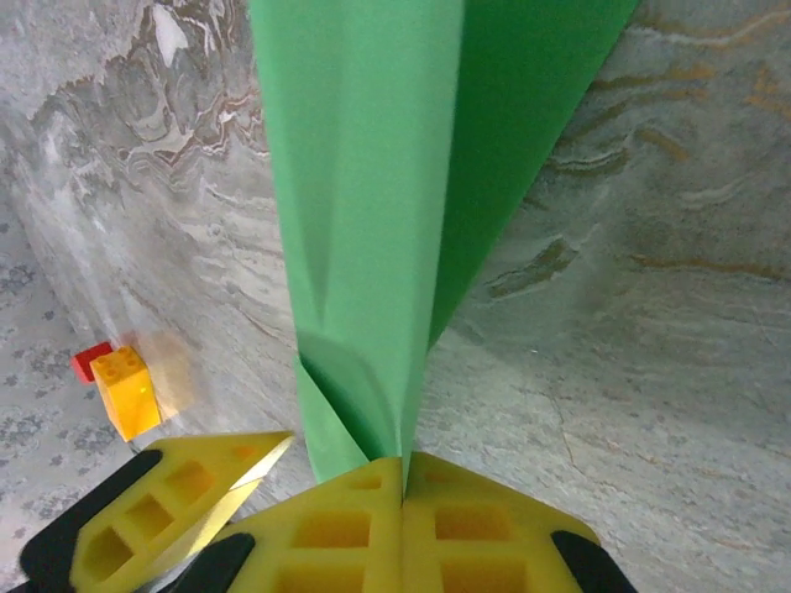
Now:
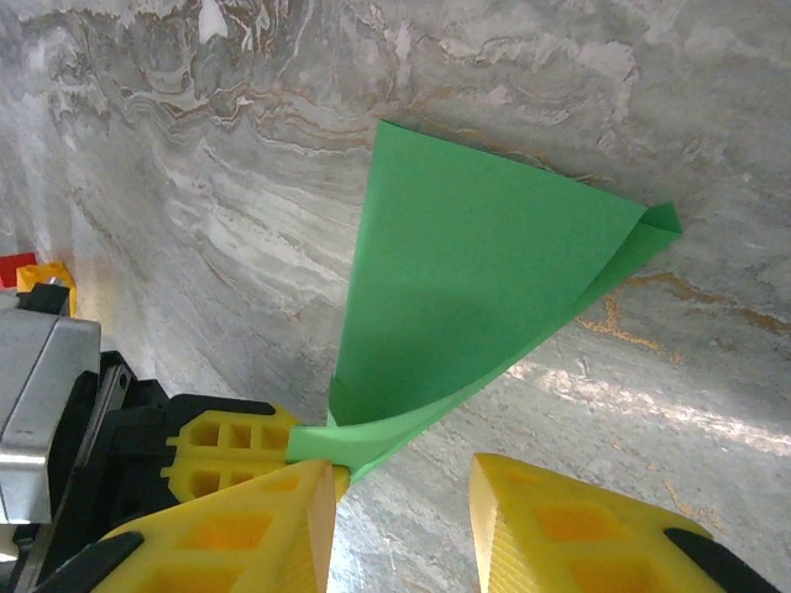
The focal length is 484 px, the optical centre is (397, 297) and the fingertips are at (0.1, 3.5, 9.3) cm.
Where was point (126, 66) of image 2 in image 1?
[115, 126]
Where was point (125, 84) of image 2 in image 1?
[120, 146]
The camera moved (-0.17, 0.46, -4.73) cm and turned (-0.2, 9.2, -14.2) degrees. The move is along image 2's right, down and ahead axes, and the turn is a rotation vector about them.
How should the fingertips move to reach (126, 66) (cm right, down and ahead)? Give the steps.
In image 1: (115, 126)
Lens distortion: small
Corrected for the turn = (115, 126) rotated by (0.2, -9.2, 14.2) degrees = (59, 24)
Shift in x = 59 - 126 = -67 px
Pixels from centre = 59 - 397 = -338 px
Depth = (focal length * move right - pixels from centre * move ahead) / shift = (484 * (-0.17) - (-338) * (-4.73)) / (-67) = (-82.28 - 1598.74) / (-67) = -1681.02 / (-67) = 25.1 cm
Right of the camera: about -14.2 cm
Down from the camera: about -12.1 cm
Offset = (right, down, depth) - fingertips = (-14.2, -12.1, 25.1) - (0.1, 3.5, 9.3) = (-14.3, -15.6, 15.8) cm
Between the fingers? no
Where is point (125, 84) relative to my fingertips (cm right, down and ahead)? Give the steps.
In image 1: (120, 146)
Lens distortion: small
Corrected for the turn = (120, 146) rotated by (0.2, -9.2, 14.2) degrees = (59, 47)
Shift in x = 59 - 125 = -66 px
Pixels from centre = 59 - 397 = -338 px
Depth = (focal length * move right - pixels from centre * move ahead) / shift = (484 * (-0.17) - (-338) * (-4.73)) / (-66) = (-82.28 - 1598.74) / (-66) = -1681.02 / (-66) = 25.5 cm
Right of the camera: about -14.5 cm
Down from the camera: about -11.4 cm
Offset = (right, down, depth) - fingertips = (-14.5, -11.4, 25.5) - (0.1, 3.5, 9.3) = (-14.6, -14.9, 16.2) cm
Between the fingers? no
